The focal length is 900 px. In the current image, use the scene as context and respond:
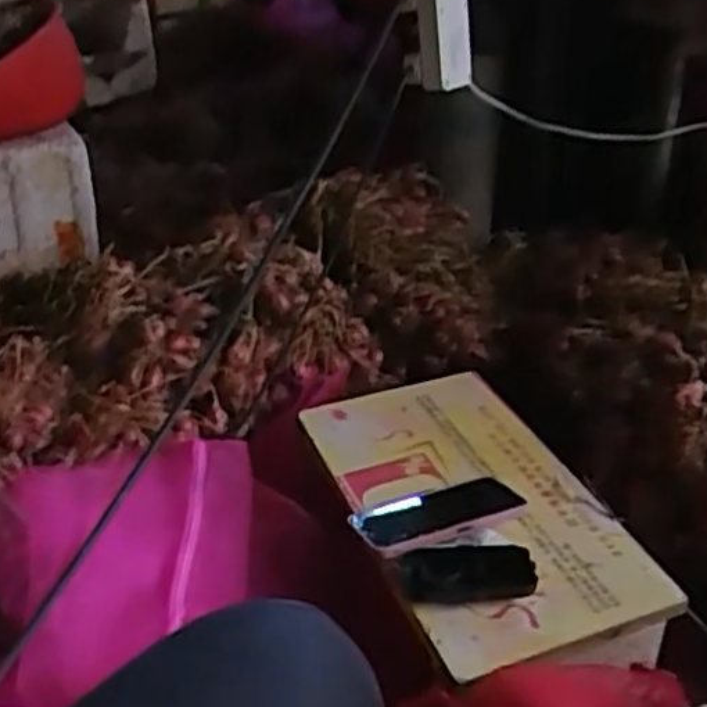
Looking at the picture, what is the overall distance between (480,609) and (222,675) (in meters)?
0.484

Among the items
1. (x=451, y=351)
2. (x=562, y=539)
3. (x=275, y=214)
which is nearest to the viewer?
(x=562, y=539)

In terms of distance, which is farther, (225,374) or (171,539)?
(225,374)

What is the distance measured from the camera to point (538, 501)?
0.958m

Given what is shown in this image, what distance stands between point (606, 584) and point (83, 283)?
714 millimetres

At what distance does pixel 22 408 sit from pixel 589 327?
729 mm

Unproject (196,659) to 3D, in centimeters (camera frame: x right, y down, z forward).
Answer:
(-6.8, 13.1, 38.6)

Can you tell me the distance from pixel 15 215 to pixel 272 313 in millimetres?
748

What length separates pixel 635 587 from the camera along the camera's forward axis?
2.792ft

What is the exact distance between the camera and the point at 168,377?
110.9cm

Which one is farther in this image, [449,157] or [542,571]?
[449,157]

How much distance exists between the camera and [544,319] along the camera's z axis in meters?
1.322

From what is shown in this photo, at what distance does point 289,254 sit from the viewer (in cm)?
127.4

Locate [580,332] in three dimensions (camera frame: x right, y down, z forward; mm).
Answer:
(300, -29, 1206)

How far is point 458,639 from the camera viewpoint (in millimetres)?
797

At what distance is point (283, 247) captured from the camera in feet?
4.274

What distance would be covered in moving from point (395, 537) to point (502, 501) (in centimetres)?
11.4

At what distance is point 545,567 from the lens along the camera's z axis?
873mm

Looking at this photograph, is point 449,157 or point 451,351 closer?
point 451,351

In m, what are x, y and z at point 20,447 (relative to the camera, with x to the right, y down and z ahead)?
(-0.399, 0.112, 1.064)

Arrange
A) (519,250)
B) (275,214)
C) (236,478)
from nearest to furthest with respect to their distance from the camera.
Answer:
(236,478) → (275,214) → (519,250)

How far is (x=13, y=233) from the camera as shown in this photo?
66.03 inches

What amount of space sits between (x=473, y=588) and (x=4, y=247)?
123.3cm
